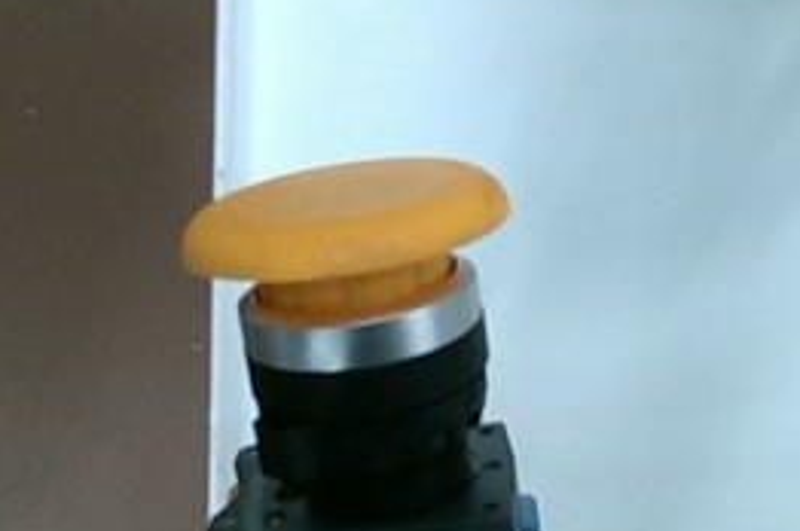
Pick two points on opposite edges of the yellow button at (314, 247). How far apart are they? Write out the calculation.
True size ≈ 4.0 cm
Endpoints: (195, 268), (505, 216)
Size in pixels = √((505 - 195)² + (268 - 216)²) = 314 px
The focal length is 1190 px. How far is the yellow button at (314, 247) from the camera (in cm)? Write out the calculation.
Depth = focal length · true size / size in pixels = 1190 · 4.0 / 314 = 15.2 cm
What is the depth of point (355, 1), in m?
0.23
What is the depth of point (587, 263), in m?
0.26
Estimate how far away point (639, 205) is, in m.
0.26
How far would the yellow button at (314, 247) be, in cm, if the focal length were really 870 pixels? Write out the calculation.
Depth = focal length · true size / size in pixels = 870 · 4.0 / 314 = 11.1 cm
